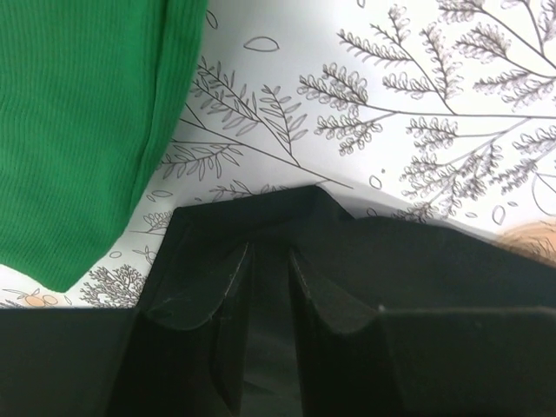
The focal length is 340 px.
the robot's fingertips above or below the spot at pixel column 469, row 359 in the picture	Above.
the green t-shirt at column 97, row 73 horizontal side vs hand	Left.
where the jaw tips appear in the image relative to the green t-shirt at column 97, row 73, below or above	Below.
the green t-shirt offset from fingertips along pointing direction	1.8 cm.
